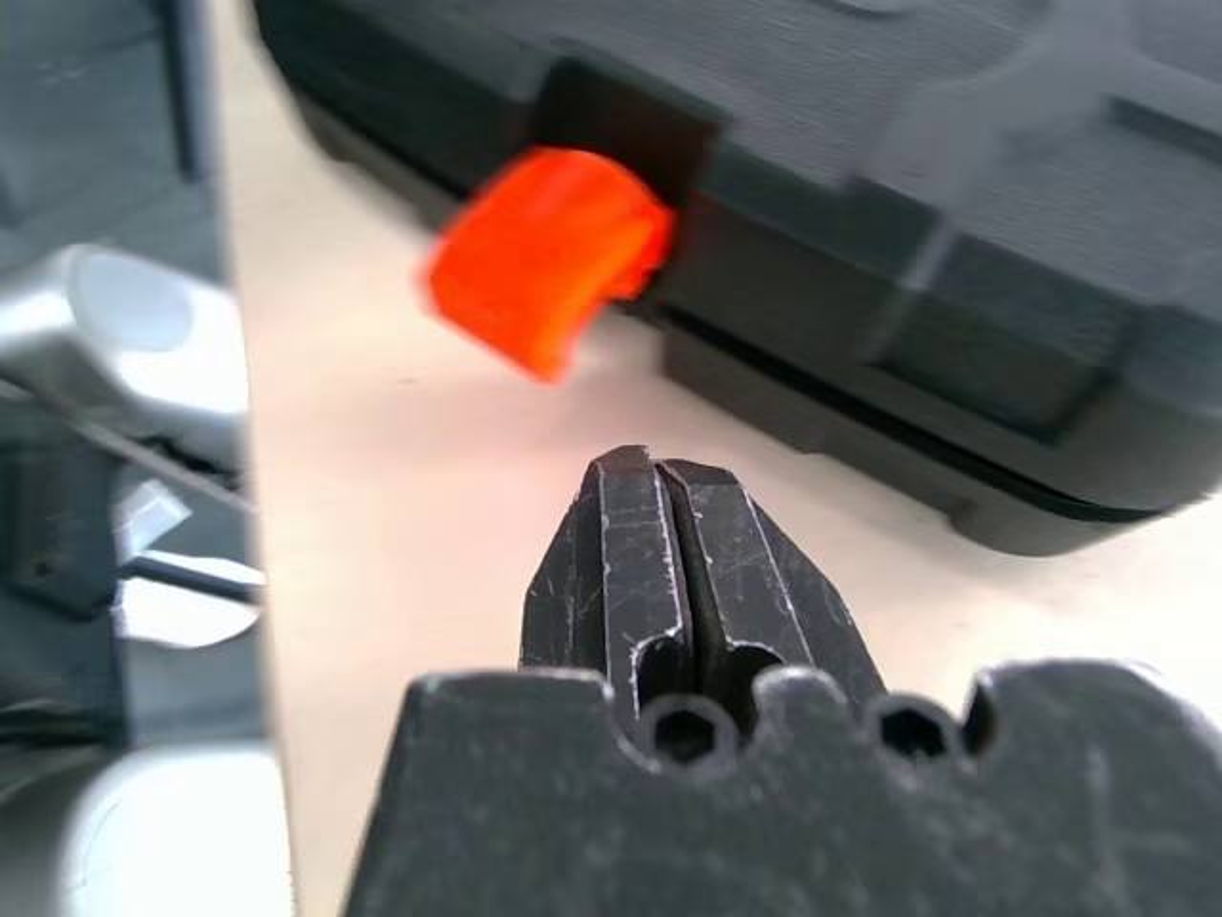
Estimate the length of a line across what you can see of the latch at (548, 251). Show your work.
True size: about 3.9 cm
Edge pixels: (471, 338), (625, 166)
Apparent size = sqrt((625 - 471)^2 + (338 - 166)^2) = 231 px
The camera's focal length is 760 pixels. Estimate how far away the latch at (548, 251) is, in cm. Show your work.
Depth = focal length * true size / apparent size = 760 * 3.9 / 231 = 12.8 cm
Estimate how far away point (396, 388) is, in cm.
18.7
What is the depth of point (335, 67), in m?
0.159
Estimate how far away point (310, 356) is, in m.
0.190
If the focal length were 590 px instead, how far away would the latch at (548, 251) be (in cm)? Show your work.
Depth = focal length * true size / apparent size = 590 * 3.9 / 231 = 10.0 cm
